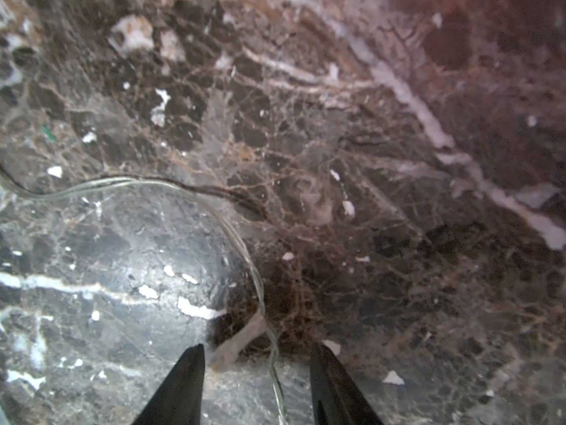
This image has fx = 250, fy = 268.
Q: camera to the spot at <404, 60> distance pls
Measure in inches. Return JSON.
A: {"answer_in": 3.6}
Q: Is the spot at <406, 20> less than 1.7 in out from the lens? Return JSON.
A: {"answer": false}
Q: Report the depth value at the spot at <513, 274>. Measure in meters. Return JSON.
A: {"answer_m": 0.103}
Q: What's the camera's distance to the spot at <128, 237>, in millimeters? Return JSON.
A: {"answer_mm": 95}
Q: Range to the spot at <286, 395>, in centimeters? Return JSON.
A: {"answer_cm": 10.5}
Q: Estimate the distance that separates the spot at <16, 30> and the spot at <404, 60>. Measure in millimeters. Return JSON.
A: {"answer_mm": 144}
